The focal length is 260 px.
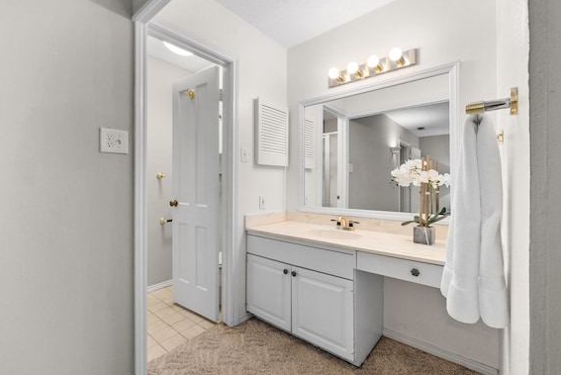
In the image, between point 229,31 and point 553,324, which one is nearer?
point 553,324

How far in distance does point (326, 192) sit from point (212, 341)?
4.67 ft

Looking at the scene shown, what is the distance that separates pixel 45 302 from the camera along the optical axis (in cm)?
114

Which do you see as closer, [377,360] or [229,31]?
[377,360]

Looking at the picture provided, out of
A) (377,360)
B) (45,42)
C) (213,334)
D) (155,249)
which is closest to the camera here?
(45,42)

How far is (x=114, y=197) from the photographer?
52.7 inches

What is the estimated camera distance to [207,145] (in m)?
2.15

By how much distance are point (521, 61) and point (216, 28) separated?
199 centimetres

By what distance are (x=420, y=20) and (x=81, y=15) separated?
1.94 m

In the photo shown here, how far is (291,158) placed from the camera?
2.42 metres

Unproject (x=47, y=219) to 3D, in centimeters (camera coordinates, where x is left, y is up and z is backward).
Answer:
(101, -14, -115)

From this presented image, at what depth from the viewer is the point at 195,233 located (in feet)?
7.39

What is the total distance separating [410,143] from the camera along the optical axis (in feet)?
5.93

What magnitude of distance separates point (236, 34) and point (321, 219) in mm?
1629

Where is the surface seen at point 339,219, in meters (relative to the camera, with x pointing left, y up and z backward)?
(-0.47, -0.26, -2.07)

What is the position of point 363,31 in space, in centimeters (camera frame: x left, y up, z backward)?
(-63, 118, -201)

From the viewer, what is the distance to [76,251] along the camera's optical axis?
122 cm

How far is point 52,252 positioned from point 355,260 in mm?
1475

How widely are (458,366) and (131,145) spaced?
2.27 metres

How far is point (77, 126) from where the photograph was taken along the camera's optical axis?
1.22m

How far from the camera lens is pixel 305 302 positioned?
66.8 inches

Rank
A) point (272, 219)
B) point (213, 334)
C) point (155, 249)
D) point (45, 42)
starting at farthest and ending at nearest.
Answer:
point (155, 249), point (272, 219), point (213, 334), point (45, 42)

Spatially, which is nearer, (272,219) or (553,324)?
(553,324)
